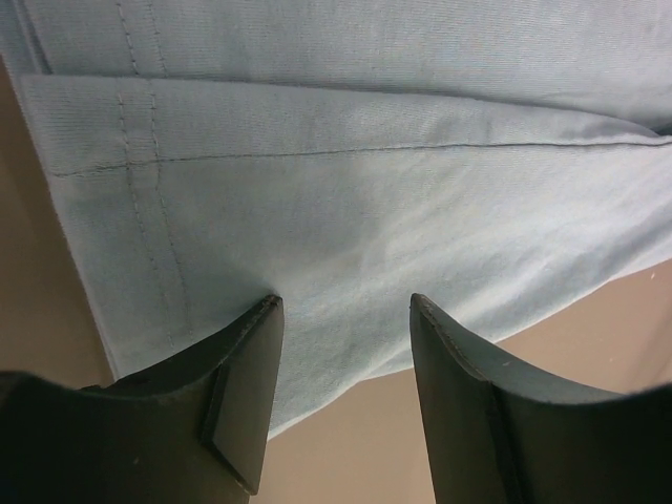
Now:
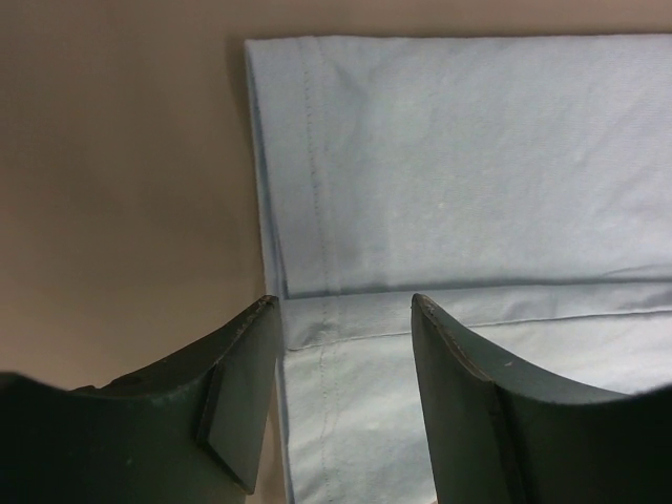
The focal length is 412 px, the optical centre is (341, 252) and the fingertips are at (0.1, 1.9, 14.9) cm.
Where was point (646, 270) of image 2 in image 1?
[583, 97]
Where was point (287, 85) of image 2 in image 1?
out of view
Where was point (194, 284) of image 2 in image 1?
out of view
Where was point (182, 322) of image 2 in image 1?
out of view
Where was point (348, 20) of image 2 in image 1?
out of view
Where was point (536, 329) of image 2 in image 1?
[466, 158]
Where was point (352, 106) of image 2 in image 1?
out of view
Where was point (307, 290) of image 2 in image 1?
[93, 64]
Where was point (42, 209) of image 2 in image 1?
out of view
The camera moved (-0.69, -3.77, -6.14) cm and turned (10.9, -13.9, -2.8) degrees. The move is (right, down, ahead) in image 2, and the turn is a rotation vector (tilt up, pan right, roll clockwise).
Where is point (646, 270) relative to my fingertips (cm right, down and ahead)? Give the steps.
Same point in image 1: (583, 97)
Lens distortion: small
Corrected for the turn = (583, 97) rotated by (-10.9, 13.9, 2.8) degrees = (731, 176)
Parallax in y = 176 − 270 = -94 px
Pixels from centre = 176 − 252 = -76 px
Depth = (focal length × move down − pixels from centre × move ahead) ÷ parallax = (412 × (-3.77) − (-76) × (-6.14)) ÷ (-94) = (-1553.24 − 466.64) ÷ (-94) = -2019.88 ÷ (-94) = 21.5 cm
Right of the camera ≈ 16.2 cm
Down from the camera ≈ 0.9 cm
From the fingertips = (right, down, depth) − fingertips = (16.2, 0.9, 21.5) − (0.1, 1.9, 14.9) = (16.1, -1.0, 6.6) cm
Between the fingers? no
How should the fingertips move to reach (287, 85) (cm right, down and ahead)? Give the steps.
Same point in image 1: out of view, so can't triangulate
Estimated depth ≈ 13.8 cm
Right of the camera = (x − centre x) × depth ÷ focal length = (287 − 341) × 13.8 ÷ 412 = -1.8 cm
Down from the camera = (y − centre y) × depth ÷ focal length = (85 − 252) × 13.8 ÷ 412 = -5.6 cm
From the fingertips = (right, down, depth) − fingertips = (-1.8, -5.6, 13.8) − (0.1, 1.9, 14.9) = (-1.9, -7.5, -1.1) cm
Between the fingers? no
